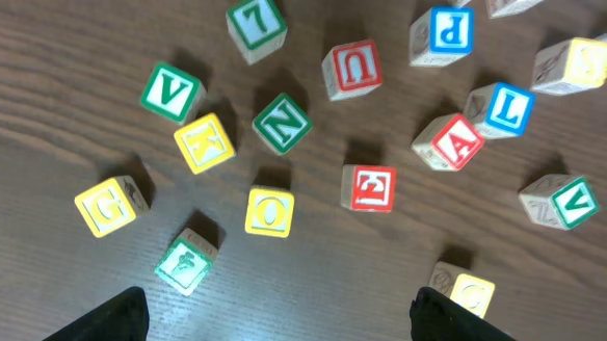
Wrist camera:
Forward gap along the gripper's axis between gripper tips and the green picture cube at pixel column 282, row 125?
14 cm
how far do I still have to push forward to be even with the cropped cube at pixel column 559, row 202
14 cm
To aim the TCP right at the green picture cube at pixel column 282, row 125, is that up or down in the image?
up
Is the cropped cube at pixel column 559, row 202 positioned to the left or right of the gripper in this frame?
right
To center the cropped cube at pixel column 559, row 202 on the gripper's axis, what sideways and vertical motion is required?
20 cm to the right, then 4 cm down
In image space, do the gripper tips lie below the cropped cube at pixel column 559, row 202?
yes
